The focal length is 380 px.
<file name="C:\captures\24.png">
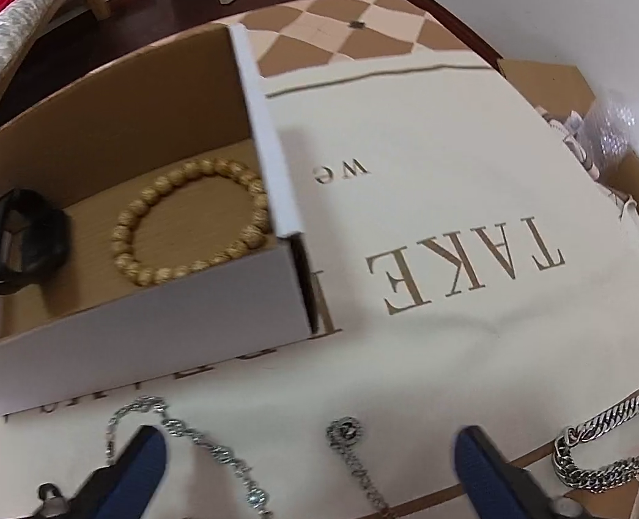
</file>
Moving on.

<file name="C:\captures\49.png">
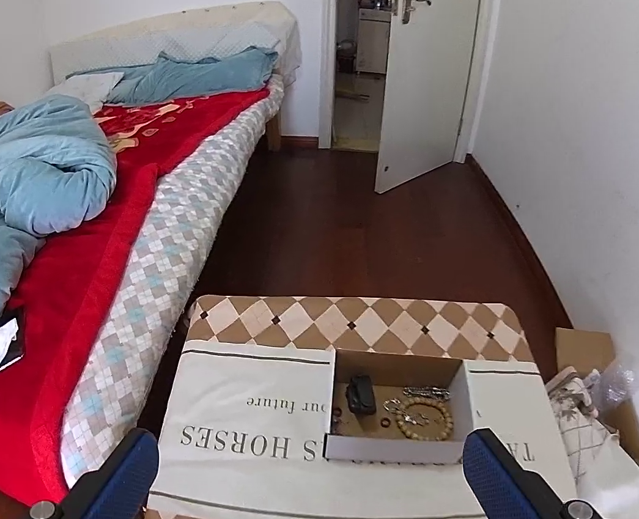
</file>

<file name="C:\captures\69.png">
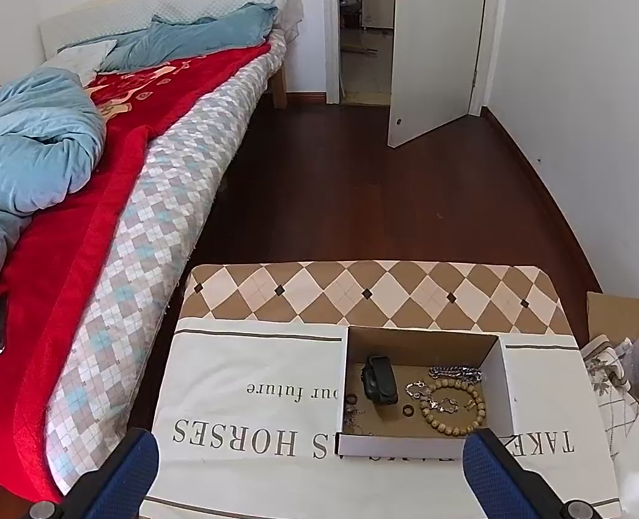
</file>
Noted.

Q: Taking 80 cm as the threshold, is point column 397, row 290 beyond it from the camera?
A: no
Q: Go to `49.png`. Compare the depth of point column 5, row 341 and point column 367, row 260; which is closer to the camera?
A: Point column 5, row 341, by the look of it.
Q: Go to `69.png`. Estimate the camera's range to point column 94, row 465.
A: 35 cm from the camera.
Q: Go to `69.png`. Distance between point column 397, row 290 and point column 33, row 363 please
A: 51 cm or so.
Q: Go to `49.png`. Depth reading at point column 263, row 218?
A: Looks like 167 cm.
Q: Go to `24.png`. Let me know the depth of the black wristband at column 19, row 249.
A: It's about 18 cm away.
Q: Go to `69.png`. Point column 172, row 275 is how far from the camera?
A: Its depth is about 59 cm.
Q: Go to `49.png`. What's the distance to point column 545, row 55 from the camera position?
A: About 126 cm.
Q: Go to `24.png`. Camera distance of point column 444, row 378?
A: Roughly 13 cm.
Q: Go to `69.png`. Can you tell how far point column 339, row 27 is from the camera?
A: Somewhere near 182 cm.
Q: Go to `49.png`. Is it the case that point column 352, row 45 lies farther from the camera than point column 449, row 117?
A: yes
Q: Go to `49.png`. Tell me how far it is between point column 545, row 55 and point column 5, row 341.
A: roughly 199 cm
